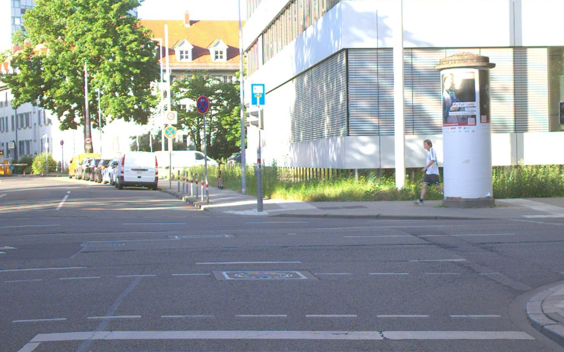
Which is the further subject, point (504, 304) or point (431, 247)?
point (431, 247)

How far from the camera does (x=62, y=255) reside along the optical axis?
2039 centimetres

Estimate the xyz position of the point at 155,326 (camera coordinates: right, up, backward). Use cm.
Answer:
(-115, -137, -1206)

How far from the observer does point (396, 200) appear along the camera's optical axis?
3974 centimetres

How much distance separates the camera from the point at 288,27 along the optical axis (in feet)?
236

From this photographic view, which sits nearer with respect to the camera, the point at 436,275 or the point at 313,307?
the point at 313,307

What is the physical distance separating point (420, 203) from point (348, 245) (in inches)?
655

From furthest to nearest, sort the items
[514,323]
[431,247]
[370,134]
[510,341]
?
[370,134] > [431,247] > [514,323] > [510,341]

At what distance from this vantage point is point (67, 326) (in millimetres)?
12212

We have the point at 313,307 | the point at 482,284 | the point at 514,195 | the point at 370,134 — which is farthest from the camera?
the point at 370,134

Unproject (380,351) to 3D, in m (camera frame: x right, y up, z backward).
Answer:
(0.80, -1.41, -10.70)

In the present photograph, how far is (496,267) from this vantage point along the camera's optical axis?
17.9 meters

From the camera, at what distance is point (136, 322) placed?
12.4m

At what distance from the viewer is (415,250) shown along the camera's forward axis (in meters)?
20.4

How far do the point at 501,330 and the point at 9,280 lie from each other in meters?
7.43

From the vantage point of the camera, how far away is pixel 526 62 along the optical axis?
156ft

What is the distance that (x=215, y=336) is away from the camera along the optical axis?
37.7 ft

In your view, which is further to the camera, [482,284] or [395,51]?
[395,51]

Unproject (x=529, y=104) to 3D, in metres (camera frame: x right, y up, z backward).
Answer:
(8.95, 2.56, -47.55)

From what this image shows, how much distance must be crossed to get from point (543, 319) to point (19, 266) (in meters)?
8.95

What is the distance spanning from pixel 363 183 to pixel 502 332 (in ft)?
96.4

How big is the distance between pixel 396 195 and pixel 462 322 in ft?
91.2

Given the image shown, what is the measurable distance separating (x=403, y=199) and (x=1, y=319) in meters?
27.8
